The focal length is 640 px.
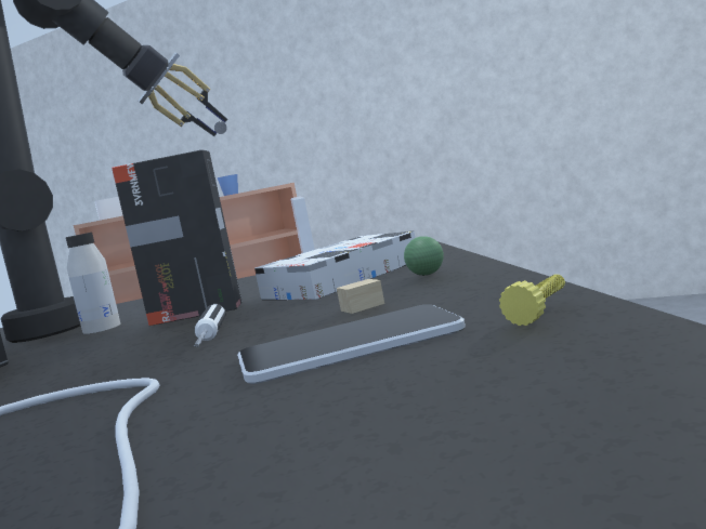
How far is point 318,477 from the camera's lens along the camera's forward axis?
0.898ft

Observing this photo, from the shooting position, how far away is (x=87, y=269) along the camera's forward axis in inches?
29.02

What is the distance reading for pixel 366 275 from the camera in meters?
0.741

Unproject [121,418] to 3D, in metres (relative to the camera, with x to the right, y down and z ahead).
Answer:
(-0.139, 0.092, 0.385)

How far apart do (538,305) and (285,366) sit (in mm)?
173

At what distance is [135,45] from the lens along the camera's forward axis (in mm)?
864

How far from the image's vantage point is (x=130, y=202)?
699 millimetres

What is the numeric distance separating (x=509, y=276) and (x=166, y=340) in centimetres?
33.6

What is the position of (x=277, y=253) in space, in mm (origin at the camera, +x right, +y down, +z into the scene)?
(-336, -48, 2864)

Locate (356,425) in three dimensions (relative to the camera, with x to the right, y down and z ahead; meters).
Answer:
(0.002, 0.080, 0.322)

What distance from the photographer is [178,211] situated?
0.701m

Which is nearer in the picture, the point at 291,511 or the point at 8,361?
the point at 291,511

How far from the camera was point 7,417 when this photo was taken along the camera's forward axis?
1.508ft

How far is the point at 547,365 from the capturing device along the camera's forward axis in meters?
0.356

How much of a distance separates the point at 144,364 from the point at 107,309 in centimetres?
24.0

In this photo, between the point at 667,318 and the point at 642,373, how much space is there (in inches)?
3.72

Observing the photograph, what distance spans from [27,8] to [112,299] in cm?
39.2

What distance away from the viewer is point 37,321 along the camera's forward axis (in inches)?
30.38

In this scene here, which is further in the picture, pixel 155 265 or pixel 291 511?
pixel 155 265

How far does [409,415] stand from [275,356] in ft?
0.507
